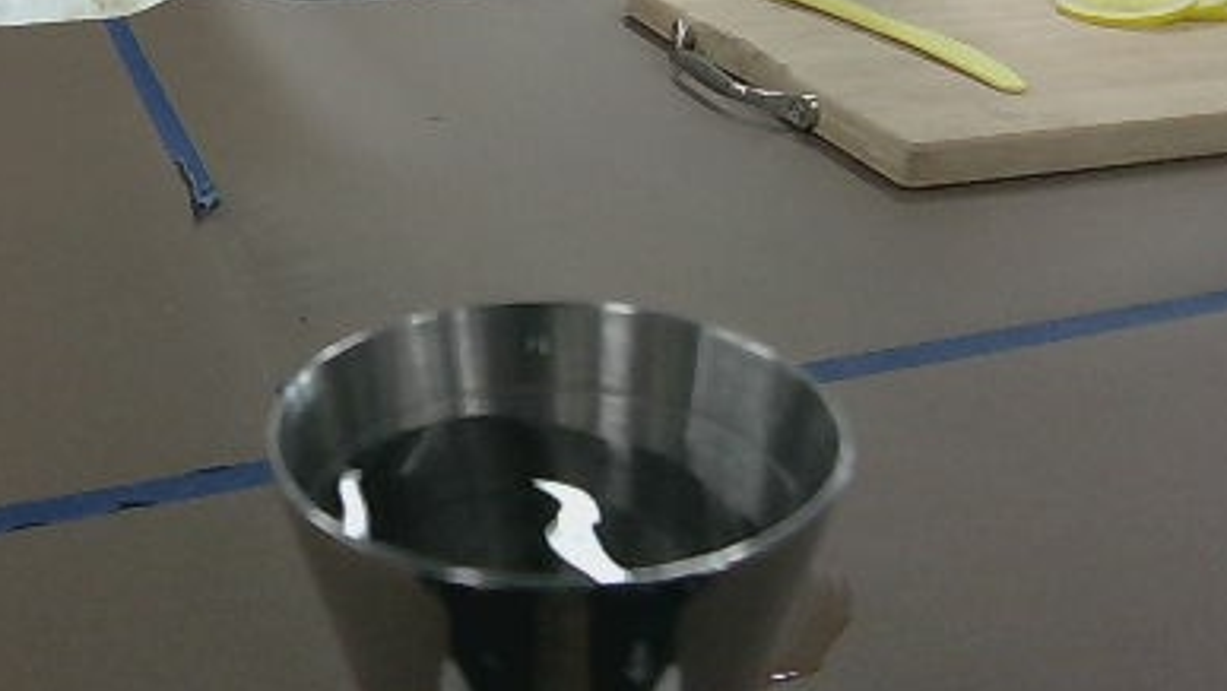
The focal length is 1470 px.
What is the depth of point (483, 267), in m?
0.450
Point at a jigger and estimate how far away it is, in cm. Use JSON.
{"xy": [559, 505], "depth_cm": 17.4}
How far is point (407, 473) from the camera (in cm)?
17.0
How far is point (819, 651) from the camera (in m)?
0.289
